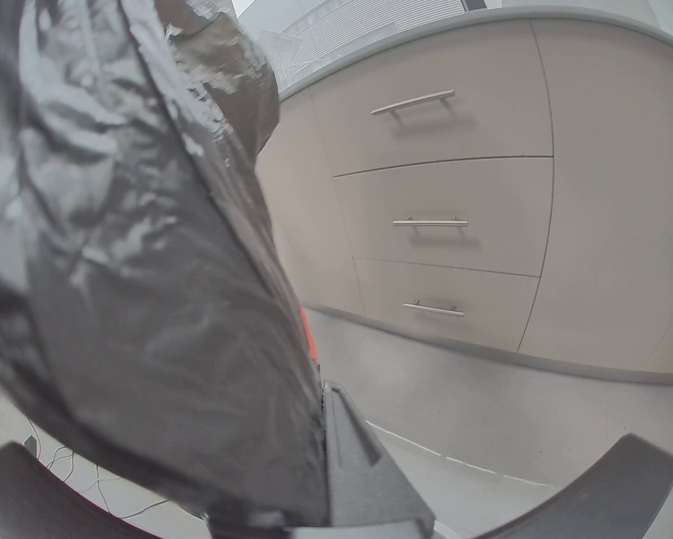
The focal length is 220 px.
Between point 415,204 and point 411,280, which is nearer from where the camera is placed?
point 415,204

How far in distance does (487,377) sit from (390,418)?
297mm

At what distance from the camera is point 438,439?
438 mm

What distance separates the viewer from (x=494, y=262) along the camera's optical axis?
40.3 centimetres

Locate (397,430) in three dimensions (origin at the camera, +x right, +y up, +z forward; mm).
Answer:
(161, -402, 486)

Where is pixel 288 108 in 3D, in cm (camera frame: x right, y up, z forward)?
(-11.2, 40.0, 47.3)

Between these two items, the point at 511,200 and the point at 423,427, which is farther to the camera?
the point at 423,427

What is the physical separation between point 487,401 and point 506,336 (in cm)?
18.3

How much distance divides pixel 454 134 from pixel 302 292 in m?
0.724

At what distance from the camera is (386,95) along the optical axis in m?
0.347

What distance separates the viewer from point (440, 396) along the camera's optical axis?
0.535 meters

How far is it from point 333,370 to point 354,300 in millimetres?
242

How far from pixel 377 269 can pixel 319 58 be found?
1.705ft

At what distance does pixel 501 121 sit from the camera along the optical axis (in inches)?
10.66

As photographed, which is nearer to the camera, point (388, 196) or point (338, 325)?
point (388, 196)

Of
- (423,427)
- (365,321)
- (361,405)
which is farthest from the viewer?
(365,321)

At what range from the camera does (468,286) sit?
46.4 cm

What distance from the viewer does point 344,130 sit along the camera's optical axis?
435mm

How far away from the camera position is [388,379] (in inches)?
24.85

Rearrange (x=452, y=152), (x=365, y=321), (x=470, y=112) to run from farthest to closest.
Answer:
(x=365, y=321)
(x=452, y=152)
(x=470, y=112)

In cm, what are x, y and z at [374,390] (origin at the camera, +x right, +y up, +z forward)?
(11.6, -35.0, 60.8)

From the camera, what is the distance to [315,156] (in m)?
0.514

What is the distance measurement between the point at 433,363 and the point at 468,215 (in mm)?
457
